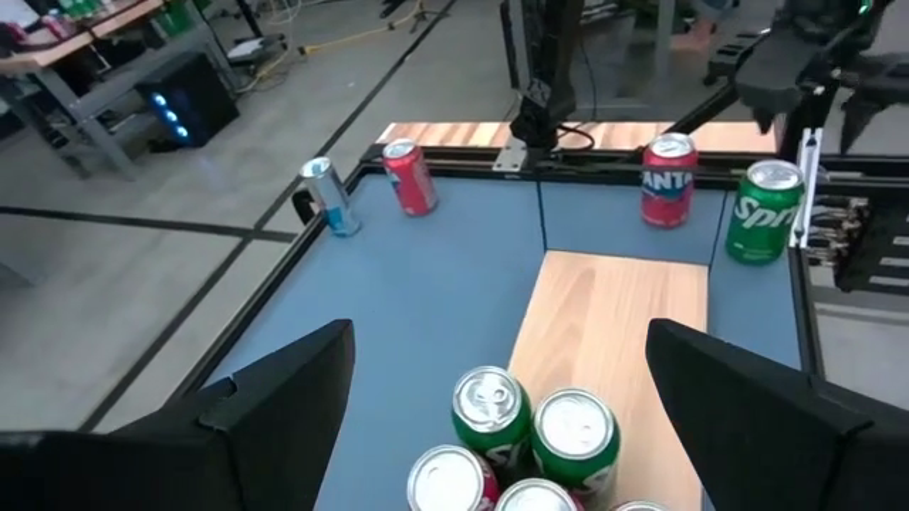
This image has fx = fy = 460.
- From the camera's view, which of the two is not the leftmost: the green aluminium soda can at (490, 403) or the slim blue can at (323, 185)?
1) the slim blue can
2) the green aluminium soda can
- 2
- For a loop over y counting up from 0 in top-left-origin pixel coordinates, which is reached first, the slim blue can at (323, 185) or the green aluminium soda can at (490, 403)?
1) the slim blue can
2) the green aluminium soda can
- 1
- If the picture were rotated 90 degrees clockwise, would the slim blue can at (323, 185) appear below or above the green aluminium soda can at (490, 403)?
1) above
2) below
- 1
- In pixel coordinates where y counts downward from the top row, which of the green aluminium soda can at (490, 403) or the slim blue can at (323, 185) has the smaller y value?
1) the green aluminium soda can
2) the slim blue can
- 2
